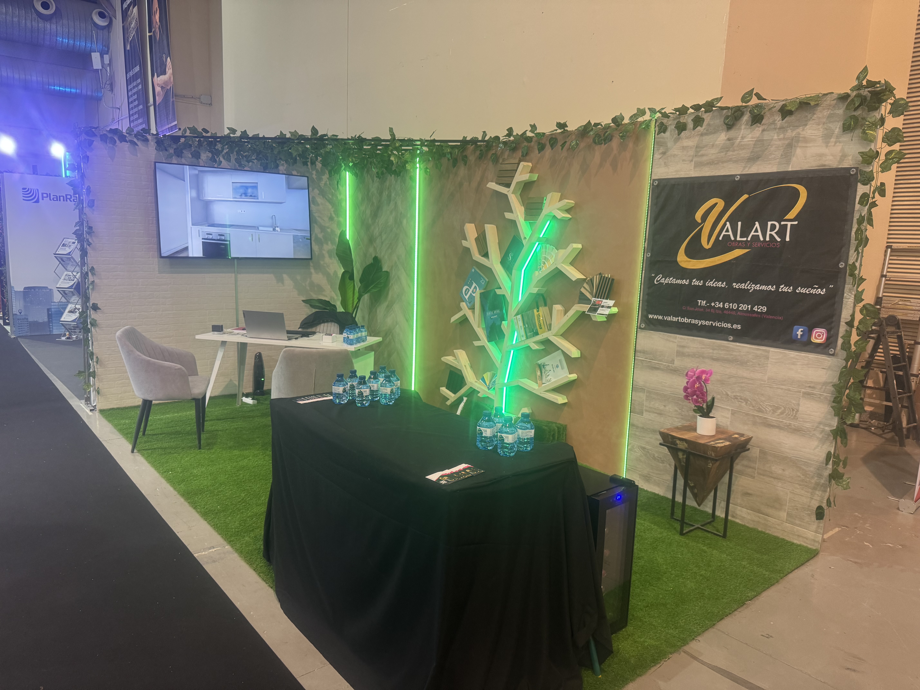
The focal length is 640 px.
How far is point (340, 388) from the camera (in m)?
2.754
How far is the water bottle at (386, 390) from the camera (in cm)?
308.0
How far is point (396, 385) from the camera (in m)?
2.874
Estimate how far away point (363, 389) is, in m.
2.730
